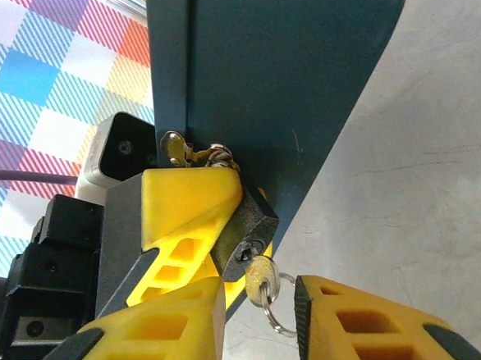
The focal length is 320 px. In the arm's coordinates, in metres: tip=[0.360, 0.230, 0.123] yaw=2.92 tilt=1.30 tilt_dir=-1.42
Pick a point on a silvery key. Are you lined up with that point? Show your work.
Silvery key: at (261, 279)
Going straight down, the gripper lands at: (454, 336)
Gap right in the picture ≈ -0.012 m
Gap up in the picture ≈ 0.010 m
Picture right, in the arm's axes = (cos(yaw), sin(yaw)) = (cos(2.92), sin(2.92)) = (-0.976, 0.220)
Picture up, in the arm's axes = (-sin(yaw), cos(yaw)) = (-0.220, -0.976)
Move = gap right × picture right + gap up × picture up = -0.012 × (-0.976, 0.220) + 0.010 × (-0.220, -0.976) = (0.010, -0.012) m
Goal = tip + move = (0.360, 0.230) + (0.010, -0.012) = (0.370, 0.218) m
Distance to move = √(0.010² + (-0.012)²) = 0.016 m
Lined up (within 0.02 m)? 0.016 < 0.02, so yes
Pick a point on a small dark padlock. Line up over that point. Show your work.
Small dark padlock: at (249, 235)
Going straight down, the gripper lands at: (454, 336)
Gap right in the picture ≈ -0.006 m
Gap up in the picture ≈ 0.021 m
Picture right, in the arm's axes = (cos(yaw), sin(yaw)) = (cos(2.92), sin(2.92)) = (-0.976, 0.220)
Picture up, in the arm's axes = (-sin(yaw), cos(yaw)) = (-0.220, -0.976)
Move = gap right × picture right + gap up × picture up = -0.006 × (-0.976, 0.220) + 0.021 × (-0.220, -0.976) = (0.001, -0.022) m
Goal = tip + move = (0.360, 0.230) + (0.001, -0.022) = (0.361, 0.208) m
Distance to move = √(0.001² + (-0.022)²) = 0.022 m
Already lined up (within 0.02 m)? 0.022 ≥ 0.02, so no
